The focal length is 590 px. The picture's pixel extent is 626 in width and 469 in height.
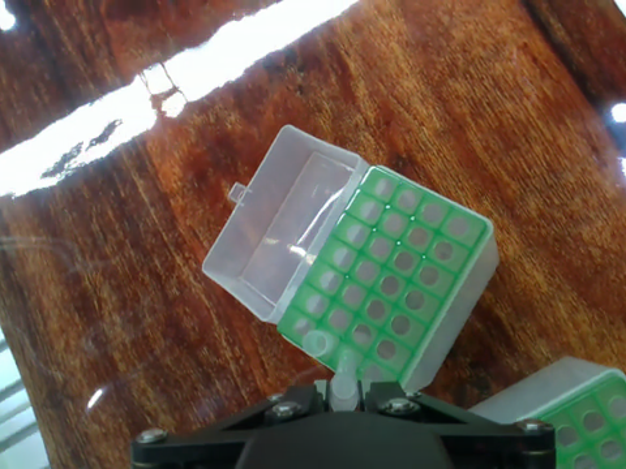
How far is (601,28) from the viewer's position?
466mm

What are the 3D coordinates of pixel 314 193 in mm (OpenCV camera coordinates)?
(2, -31, 445)

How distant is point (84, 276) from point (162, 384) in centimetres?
12.1

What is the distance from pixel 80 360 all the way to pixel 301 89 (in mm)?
307

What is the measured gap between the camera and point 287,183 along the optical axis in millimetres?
441

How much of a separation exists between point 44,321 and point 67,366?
0.046m

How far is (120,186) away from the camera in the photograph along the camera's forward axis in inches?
21.50

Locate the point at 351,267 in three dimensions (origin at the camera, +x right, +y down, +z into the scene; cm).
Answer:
(2.2, 1.9, 34.2)

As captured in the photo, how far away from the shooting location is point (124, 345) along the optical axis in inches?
20.81

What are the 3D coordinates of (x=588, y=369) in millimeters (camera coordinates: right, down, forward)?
(174, 85, 364)

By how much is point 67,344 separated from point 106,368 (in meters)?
0.043

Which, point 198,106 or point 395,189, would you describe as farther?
point 198,106

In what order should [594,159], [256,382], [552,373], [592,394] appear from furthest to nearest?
[256,382] > [594,159] > [552,373] > [592,394]

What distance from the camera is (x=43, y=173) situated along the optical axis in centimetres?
56.5

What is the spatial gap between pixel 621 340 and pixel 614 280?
0.046m

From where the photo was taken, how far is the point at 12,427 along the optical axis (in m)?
0.542

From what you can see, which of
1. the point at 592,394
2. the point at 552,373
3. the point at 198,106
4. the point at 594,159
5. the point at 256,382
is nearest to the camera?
the point at 592,394

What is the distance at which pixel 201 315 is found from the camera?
517 millimetres

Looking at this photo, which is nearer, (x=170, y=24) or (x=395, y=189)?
(x=395, y=189)

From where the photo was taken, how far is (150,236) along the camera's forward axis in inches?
21.05

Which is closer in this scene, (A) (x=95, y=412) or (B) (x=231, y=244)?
(B) (x=231, y=244)

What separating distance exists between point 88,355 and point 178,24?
0.308 metres

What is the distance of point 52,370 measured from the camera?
0.541m
